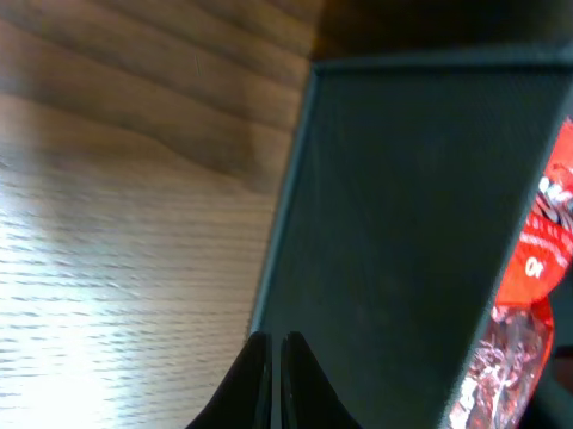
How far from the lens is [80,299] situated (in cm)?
11.7

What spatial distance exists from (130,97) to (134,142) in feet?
0.04

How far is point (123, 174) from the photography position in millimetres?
112

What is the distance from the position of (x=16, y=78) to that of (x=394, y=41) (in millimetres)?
120

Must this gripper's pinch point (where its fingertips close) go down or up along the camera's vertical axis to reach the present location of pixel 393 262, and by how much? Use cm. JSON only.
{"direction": "up", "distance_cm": 2.2}

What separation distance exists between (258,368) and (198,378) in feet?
0.29

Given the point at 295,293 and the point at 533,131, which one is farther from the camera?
the point at 295,293

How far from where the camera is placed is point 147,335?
0.435 ft

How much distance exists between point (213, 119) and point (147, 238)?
0.04 meters

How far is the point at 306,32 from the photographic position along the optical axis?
0.408ft

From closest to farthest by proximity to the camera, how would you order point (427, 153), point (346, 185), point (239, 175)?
1. point (427, 153)
2. point (346, 185)
3. point (239, 175)

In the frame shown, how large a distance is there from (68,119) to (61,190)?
0.02 metres

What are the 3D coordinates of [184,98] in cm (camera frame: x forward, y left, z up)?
(11.3, 3.0, 3.4)

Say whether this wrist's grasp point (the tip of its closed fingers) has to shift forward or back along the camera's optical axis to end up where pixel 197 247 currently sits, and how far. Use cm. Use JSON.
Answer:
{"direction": "forward", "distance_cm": 3.6}

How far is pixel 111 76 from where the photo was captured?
0.10 meters

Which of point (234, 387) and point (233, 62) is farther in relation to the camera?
point (233, 62)

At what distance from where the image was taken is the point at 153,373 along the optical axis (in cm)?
13.9

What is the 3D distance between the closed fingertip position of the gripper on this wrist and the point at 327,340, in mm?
24

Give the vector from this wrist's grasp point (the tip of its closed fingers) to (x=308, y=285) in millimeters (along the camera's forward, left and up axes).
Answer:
(27, -11, 11)

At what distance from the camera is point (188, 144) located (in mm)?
118

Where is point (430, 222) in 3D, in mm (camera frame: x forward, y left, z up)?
(83, -30, -2)

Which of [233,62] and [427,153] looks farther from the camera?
[233,62]

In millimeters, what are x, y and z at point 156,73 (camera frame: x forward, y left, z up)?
(107, 36, 40)

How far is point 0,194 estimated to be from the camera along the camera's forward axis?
0.323 feet

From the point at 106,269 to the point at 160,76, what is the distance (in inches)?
2.39

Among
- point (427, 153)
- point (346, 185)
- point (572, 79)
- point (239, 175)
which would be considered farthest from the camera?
point (239, 175)

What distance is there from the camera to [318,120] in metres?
0.13
